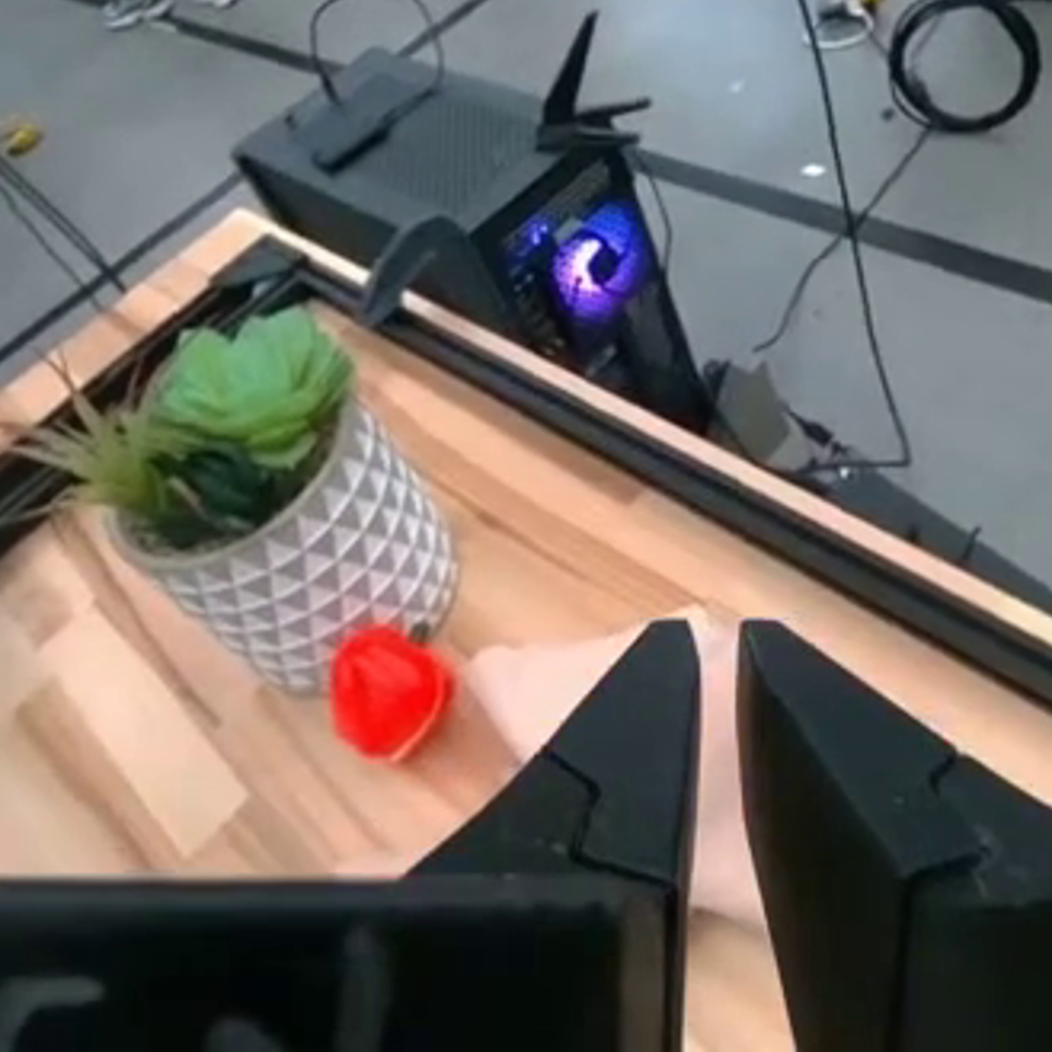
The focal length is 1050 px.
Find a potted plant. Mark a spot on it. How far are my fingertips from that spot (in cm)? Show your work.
Where the fingertips would meet: pixel (727, 663), depth ≈ 10.9 cm
Potted plant: pixel (247, 478), depth ≈ 45.2 cm
Ahead = object depth − fingertip depth = 45.2 − 10.9 = 34.3 cm
Right of the fingertips ≈ -17.4 cm
Down from the fingertips ≈ -2.2 cm
Distance = √(ahead² + right² + down²) = √(34.3² + (-17.4)² + (-2.2)²) = 38.5 cm
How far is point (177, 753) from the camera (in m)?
0.552
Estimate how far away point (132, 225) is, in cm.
290.3
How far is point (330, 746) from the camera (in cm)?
52.7
